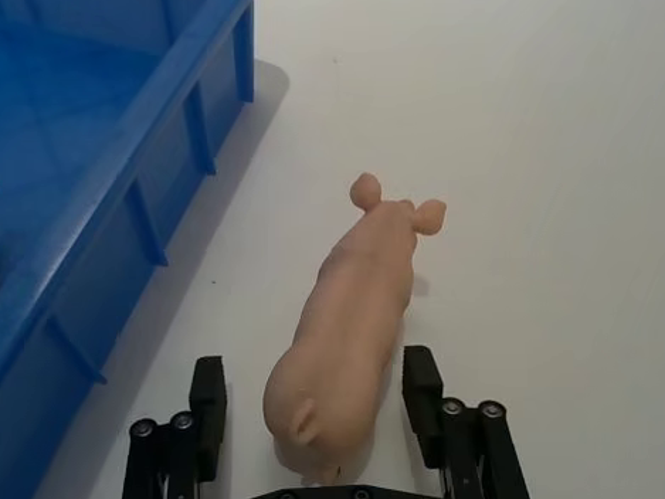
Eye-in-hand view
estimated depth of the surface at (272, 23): 0.295 m
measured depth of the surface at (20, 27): 0.268 m
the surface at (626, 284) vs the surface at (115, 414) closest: the surface at (115, 414)
